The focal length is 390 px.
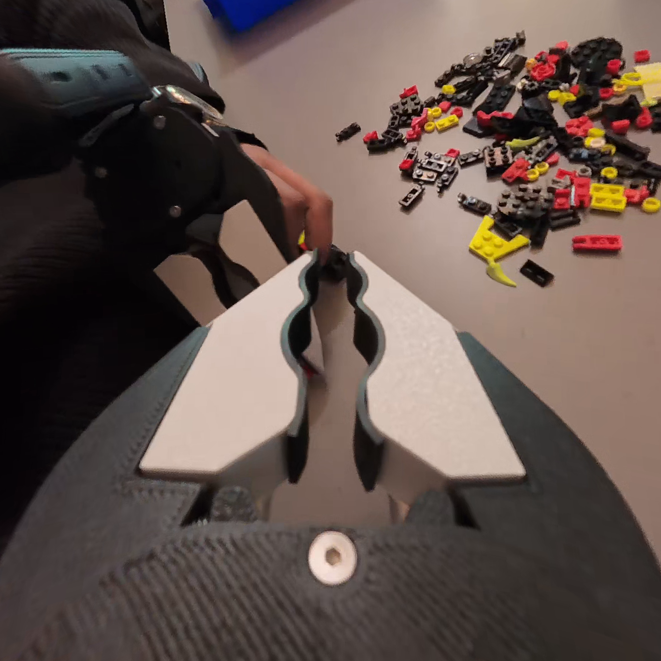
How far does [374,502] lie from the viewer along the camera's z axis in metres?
0.20

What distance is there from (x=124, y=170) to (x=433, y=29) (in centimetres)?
31.9

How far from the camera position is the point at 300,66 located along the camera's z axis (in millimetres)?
378

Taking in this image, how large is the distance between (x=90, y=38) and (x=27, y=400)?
0.27 meters

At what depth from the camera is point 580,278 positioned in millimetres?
208

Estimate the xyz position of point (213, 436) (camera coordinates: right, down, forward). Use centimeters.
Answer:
(-2.1, 1.8, 7.2)

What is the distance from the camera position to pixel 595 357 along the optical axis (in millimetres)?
192

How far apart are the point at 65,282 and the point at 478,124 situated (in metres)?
0.28

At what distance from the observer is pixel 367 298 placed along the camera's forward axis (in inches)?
4.17

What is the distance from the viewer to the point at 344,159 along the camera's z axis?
0.30 m

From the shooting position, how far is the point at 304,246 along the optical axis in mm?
261

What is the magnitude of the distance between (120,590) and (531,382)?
19.4cm

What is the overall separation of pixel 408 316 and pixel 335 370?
139mm

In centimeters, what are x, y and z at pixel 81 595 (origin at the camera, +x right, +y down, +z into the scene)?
(-3.0, 3.1, 5.1)

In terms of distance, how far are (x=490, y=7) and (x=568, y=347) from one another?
32.5cm

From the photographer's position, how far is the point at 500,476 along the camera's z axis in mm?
66

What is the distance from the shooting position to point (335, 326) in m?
0.25

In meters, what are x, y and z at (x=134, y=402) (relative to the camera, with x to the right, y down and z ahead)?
(-0.038, 0.013, 0.078)
